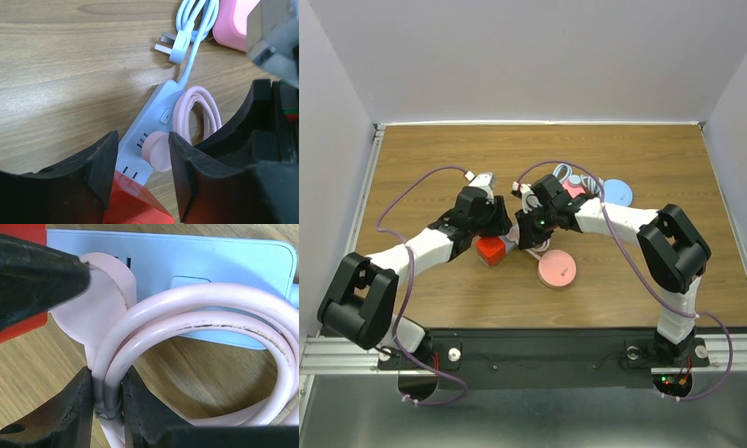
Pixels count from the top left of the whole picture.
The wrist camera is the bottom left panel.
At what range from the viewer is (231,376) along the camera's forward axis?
16.6 cm

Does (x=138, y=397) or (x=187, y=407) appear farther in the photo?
(x=187, y=407)

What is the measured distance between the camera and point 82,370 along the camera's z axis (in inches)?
5.18

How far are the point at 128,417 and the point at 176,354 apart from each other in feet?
0.29

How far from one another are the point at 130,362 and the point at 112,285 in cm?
3.0

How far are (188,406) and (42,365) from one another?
0.10 meters

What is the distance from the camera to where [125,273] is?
118mm

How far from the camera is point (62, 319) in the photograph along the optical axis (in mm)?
124

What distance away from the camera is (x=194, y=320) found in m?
0.11

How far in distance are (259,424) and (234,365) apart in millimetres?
31

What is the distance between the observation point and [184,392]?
0.582 ft

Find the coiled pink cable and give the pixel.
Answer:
(216, 312)

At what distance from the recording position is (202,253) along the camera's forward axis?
127mm

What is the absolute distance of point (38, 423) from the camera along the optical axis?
0.251 ft

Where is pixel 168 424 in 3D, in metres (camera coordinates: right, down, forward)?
(0.005, 0.023, 0.078)

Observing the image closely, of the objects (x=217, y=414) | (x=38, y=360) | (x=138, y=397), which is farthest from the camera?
(x=38, y=360)

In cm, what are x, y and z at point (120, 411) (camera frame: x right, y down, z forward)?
(-1.3, 3.3, 13.3)

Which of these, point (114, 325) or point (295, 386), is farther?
point (295, 386)
